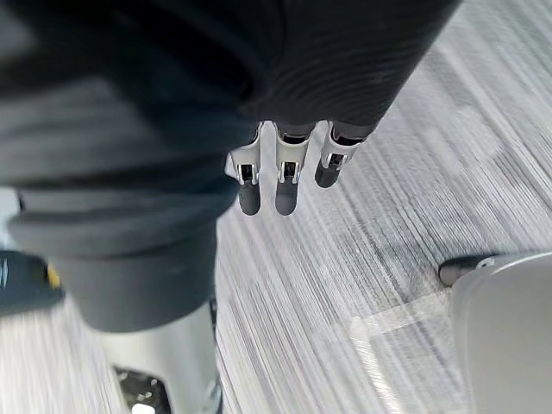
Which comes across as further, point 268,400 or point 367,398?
point 268,400

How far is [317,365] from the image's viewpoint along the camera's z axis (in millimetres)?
556

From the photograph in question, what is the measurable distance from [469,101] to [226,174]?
0.605 metres

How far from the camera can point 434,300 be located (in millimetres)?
470

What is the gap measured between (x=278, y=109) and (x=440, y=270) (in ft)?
1.696

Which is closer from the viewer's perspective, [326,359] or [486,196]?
[486,196]

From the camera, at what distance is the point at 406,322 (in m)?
0.487

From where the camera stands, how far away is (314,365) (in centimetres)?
55.9

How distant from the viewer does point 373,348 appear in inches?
20.02

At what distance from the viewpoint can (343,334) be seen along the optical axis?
536 millimetres

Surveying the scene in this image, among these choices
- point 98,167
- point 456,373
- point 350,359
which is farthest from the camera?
point 350,359

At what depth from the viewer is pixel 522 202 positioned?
43.2 cm

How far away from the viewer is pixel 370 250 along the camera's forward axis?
20.56 inches

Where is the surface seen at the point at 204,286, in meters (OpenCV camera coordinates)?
(-0.015, 0.016, 0.062)

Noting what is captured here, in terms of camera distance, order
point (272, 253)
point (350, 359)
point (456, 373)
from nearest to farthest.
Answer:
point (456, 373) → point (350, 359) → point (272, 253)

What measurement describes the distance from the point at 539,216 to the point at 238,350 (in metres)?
0.665

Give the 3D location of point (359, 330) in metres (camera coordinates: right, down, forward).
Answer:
(0.182, 0.227, 0.522)

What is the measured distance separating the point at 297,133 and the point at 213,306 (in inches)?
3.42

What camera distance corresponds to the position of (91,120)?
4.3 cm

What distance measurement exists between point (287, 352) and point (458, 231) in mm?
428

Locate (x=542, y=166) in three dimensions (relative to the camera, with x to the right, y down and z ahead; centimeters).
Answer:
(45.9, -8.8, 42.3)

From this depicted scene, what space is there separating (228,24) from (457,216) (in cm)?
54.7

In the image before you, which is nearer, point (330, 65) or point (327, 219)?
point (330, 65)
